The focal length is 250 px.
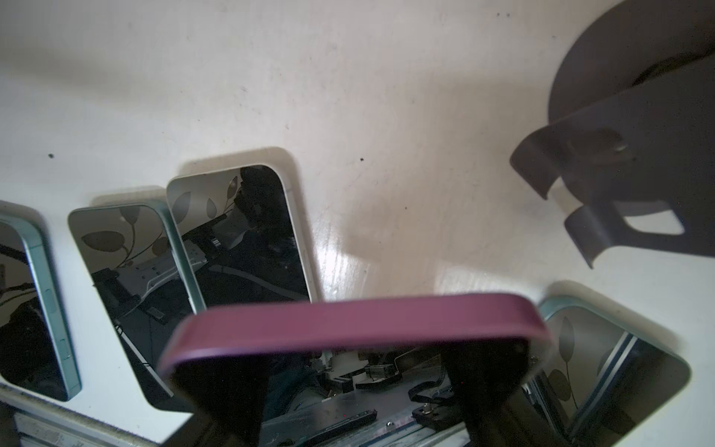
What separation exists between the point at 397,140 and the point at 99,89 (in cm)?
16.3

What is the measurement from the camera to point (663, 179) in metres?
0.073

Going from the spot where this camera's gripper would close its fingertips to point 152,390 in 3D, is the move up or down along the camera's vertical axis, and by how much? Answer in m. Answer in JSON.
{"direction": "down", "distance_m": 0.069}

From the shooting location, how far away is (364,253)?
0.137 metres

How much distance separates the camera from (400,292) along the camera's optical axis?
0.140 meters

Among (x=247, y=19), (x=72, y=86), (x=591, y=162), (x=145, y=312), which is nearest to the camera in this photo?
(x=591, y=162)

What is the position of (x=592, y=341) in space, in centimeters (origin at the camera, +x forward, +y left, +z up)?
(12.4, -11.2, -5.8)

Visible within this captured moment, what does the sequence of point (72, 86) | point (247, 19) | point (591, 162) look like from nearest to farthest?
1. point (591, 162)
2. point (247, 19)
3. point (72, 86)

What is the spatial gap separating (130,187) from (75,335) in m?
0.135

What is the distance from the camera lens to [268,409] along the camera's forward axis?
6.4 centimetres

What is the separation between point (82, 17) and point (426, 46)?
17.3 cm

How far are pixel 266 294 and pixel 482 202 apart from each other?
126 mm

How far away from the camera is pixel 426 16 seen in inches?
4.15

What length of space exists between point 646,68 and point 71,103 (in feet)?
0.912

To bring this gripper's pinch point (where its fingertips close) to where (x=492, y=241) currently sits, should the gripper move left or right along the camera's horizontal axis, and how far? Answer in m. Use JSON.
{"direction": "right", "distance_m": 0.064}

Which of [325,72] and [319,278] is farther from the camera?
[319,278]

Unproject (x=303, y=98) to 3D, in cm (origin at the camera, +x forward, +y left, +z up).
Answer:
(12.1, 3.0, 5.4)

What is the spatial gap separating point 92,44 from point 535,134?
21.6 cm

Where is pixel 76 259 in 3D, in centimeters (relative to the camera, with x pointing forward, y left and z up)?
(16.9, 19.6, -2.7)

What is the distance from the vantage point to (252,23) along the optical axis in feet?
0.380

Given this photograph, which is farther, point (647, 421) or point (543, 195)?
point (647, 421)

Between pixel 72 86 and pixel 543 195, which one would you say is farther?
pixel 72 86

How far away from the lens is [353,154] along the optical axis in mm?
124

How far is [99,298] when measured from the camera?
0.575ft

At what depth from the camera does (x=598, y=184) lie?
9.3 cm

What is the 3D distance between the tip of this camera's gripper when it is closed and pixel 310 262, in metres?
0.063

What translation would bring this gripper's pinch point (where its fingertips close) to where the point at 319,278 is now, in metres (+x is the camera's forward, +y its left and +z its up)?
(0.050, 0.026, 0.017)
